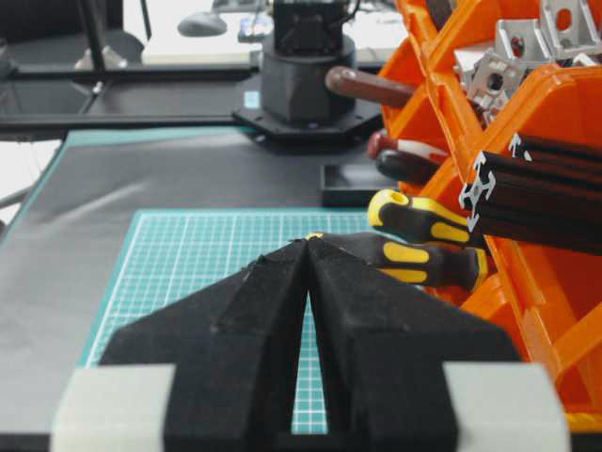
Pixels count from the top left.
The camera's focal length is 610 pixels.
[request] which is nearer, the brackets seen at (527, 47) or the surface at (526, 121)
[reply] surface at (526, 121)
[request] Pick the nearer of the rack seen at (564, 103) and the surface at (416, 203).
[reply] rack seen at (564, 103)
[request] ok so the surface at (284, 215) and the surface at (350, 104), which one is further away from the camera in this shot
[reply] surface at (350, 104)
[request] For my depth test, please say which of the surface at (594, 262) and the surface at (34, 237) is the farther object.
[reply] surface at (34, 237)
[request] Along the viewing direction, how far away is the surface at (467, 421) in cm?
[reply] 6.6
